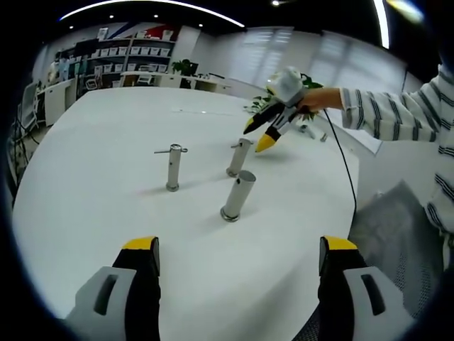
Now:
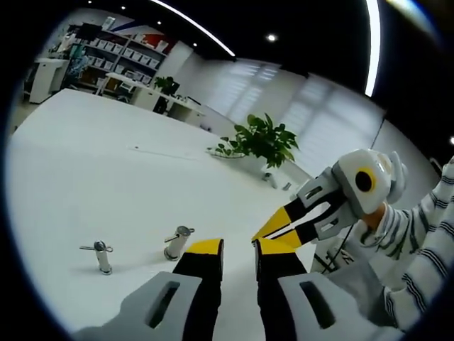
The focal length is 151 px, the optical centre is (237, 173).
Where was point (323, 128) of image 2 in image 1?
[350, 83]
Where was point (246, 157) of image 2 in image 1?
hidden
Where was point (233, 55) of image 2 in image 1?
[243, 25]
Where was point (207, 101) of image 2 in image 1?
[230, 74]
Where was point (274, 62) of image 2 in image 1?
[285, 25]
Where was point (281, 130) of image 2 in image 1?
[308, 82]
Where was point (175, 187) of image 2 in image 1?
[224, 132]
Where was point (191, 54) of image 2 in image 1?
[199, 34]
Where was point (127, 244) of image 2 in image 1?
[191, 168]
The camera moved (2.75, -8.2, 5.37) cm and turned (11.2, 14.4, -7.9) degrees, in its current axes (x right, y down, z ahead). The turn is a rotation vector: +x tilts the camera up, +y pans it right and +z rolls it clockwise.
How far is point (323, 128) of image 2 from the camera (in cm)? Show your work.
Match in image 1: (350, 83)
Lens distortion: too large to triangulate
Depth by eye ≈ 219.4 cm
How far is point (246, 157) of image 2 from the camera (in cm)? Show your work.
Match in image 1: hidden, so can't triangulate
Depth by eye ≈ 87.4 cm
